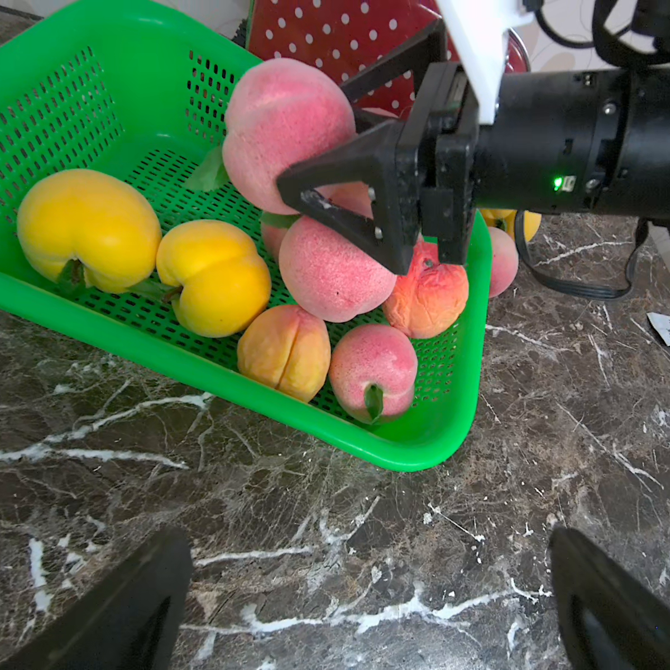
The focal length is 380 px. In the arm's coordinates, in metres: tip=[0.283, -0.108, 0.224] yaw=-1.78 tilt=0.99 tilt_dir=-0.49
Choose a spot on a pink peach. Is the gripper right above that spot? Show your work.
Pink peach: at (282, 121)
Going straight down, the gripper lands at: (250, 538)
Gap right in the image ≈ -0.033 m (measured parallel to the ground, though from here the point appears right of the landing spot)
Gap up in the image ≈ 0.178 m
Image right, in the arm's axes = (cos(yaw), sin(yaw)) = (cos(-1.78), sin(-1.78)) = (-0.208, -0.978)
Image up, in the arm's axes = (-sin(yaw), cos(yaw)) = (0.978, -0.208)
Move = gap right * image right + gap up * image up = -0.033 * (-0.208, -0.978) + 0.178 * (0.978, -0.208) = (0.181, -0.005) m
Goal = tip + move = (0.283, -0.108) + (0.181, -0.005) = (0.464, -0.113) m
Distance to move = sqrt(0.181^2 + (-0.005)^2) = 0.181 m
Lined up (within 0.02 m)? 0.181 >= 0.02, so no
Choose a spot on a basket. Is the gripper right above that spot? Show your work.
Basket: at (9, 105)
Going straight down, the gripper lands at: (250, 538)
Gap right in the image ≈ -0.191 m
Gap up in the image ≈ 0.230 m
Image right, in the arm's axes = (cos(yaw), sin(yaw)) = (cos(-1.78), sin(-1.78)) = (-0.208, -0.978)
Image up, in the arm's axes = (-sin(yaw), cos(yaw)) = (0.978, -0.208)
Move = gap right * image right + gap up * image up = -0.191 * (-0.208, -0.978) + 0.230 * (0.978, -0.208) = (0.265, 0.139) m
Goal = tip + move = (0.283, -0.108) + (0.265, 0.139) = (0.548, 0.031) m
Distance to move = sqrt(0.265^2 + 0.139^2) = 0.299 m
Lined up (within 0.02 m)? 0.299 >= 0.02, so no
